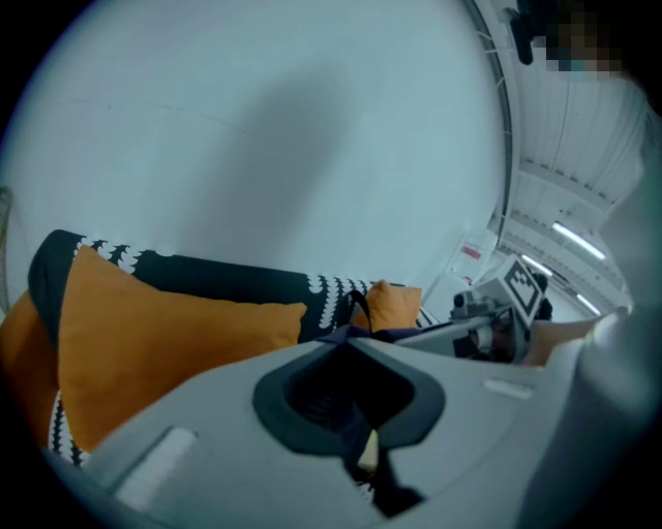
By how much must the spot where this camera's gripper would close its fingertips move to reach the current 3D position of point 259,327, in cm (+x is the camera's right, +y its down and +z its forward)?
(-15.4, 6.9, 15.9)

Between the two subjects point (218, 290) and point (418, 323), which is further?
point (418, 323)

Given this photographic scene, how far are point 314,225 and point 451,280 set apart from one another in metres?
1.514

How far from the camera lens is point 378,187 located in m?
0.508

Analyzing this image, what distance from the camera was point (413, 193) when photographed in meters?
0.620

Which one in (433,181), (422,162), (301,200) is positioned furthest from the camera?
(433,181)

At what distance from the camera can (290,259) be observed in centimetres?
45.9

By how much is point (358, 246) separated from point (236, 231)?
1.355ft

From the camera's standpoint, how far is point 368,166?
45.0cm

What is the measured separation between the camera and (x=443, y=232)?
39.14 inches

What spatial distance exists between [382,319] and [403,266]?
1.766 ft

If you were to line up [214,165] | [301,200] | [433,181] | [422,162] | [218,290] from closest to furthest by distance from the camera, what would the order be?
[214,165]
[218,290]
[301,200]
[422,162]
[433,181]

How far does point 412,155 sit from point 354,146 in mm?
294

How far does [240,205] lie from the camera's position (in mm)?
324

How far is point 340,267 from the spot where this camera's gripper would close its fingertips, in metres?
0.483

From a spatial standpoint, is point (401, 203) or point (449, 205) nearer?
point (401, 203)

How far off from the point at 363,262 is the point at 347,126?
49.2cm

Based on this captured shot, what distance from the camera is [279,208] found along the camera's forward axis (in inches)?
14.79

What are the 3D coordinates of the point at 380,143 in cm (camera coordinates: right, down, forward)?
(14.5, -39.2, 42.6)

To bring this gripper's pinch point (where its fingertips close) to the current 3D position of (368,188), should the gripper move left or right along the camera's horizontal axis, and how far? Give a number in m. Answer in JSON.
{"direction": "right", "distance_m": 0.104}

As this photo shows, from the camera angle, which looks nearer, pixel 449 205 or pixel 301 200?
pixel 301 200

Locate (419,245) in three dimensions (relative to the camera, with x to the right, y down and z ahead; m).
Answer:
(0.501, -0.106, 0.865)

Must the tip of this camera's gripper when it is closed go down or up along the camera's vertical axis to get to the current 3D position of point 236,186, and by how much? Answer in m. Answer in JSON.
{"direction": "up", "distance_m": 0.228}

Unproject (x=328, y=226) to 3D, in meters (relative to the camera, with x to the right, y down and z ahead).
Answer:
(-0.022, -0.114, 0.480)

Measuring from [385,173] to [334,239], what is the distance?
299mm

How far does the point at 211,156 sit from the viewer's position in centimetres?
24.0

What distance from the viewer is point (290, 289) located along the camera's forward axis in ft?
1.405
